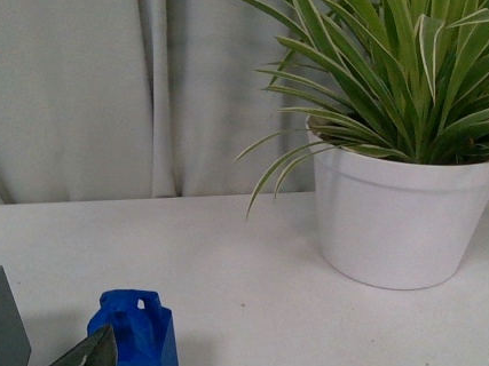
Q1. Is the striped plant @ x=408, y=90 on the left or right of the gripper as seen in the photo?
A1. right

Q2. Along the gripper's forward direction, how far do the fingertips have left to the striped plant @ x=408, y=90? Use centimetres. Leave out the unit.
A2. 30.0

